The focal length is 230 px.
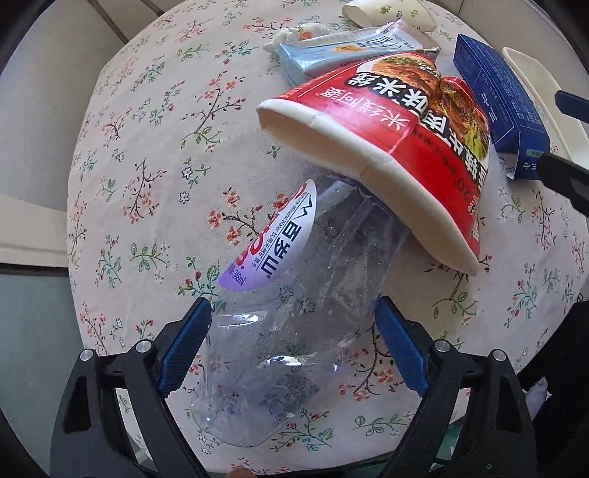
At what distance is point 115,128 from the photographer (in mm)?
168

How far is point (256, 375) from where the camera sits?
12.6cm

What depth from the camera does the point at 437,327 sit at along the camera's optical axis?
115mm

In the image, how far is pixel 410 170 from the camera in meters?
0.064

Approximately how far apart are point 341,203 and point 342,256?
0.101ft

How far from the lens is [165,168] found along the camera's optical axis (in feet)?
0.493

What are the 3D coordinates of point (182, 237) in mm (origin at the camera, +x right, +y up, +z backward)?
(-77, 2, -143)

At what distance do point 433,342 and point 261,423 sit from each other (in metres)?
0.131

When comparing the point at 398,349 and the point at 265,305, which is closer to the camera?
the point at 398,349

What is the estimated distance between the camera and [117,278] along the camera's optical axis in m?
0.149

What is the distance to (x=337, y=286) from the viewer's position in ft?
0.412

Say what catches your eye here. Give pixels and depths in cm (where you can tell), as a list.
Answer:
- crushed clear plastic bottle (295, 331)
- squashed red noodle cup (387, 147): 6.5 cm

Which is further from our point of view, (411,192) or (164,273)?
(164,273)

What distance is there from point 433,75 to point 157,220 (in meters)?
0.196

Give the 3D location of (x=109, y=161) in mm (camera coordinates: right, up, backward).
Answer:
(-185, 79, -161)

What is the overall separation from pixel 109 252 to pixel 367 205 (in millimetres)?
211

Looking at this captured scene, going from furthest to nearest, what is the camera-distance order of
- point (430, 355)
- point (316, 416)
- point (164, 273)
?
point (164, 273) → point (316, 416) → point (430, 355)

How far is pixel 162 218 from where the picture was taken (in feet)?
0.484
